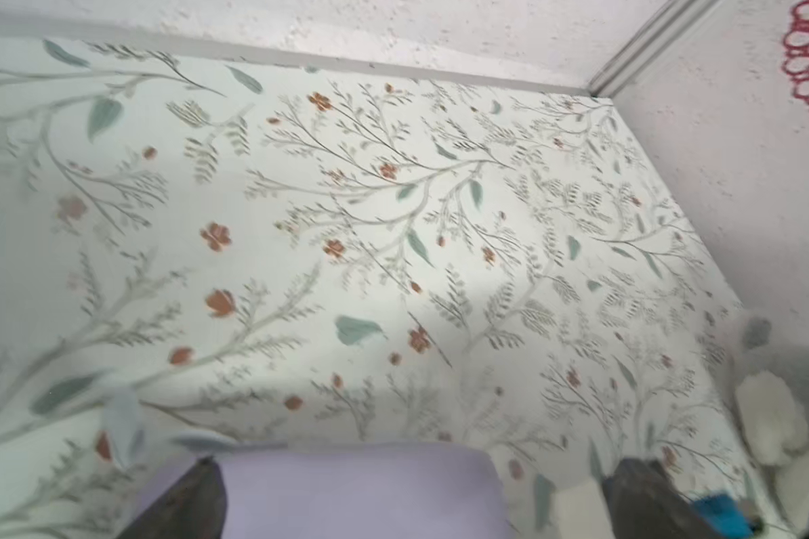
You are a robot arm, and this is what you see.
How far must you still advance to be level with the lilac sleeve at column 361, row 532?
Approximately 6.1 centimetres.

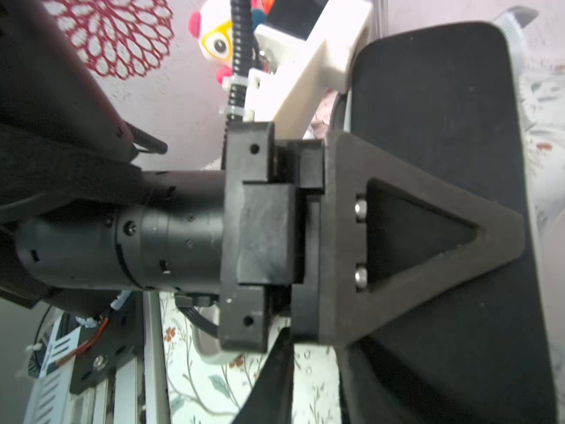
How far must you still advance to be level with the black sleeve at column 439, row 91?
Approximately 6.1 centimetres.

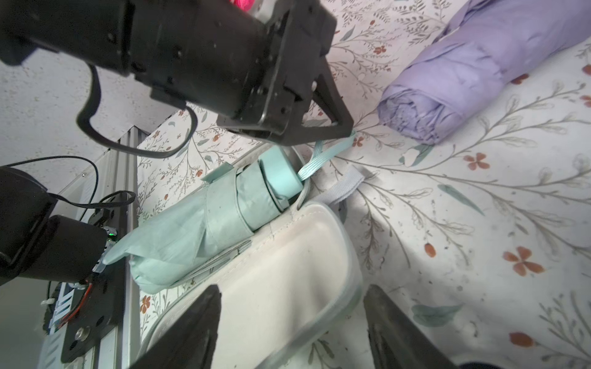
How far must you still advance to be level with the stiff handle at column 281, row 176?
Approximately 8.4 centimetres.

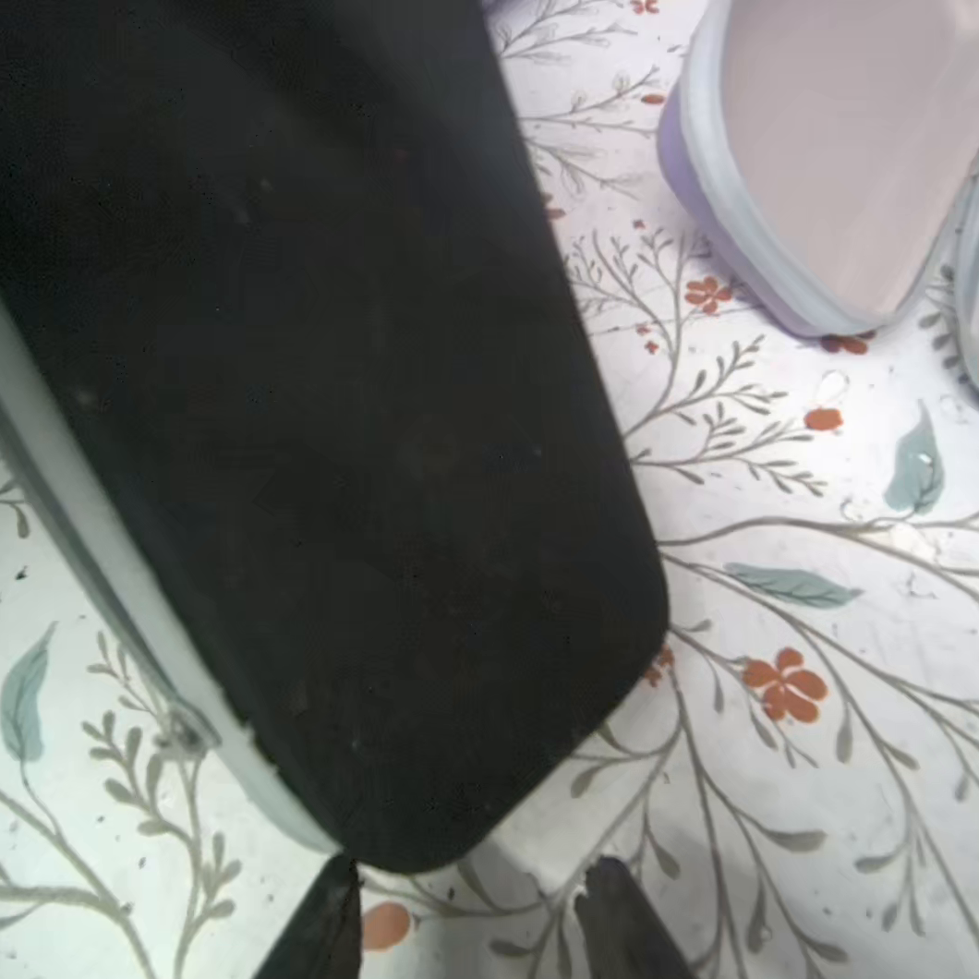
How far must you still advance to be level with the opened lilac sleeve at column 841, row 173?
Approximately 14.2 centimetres.

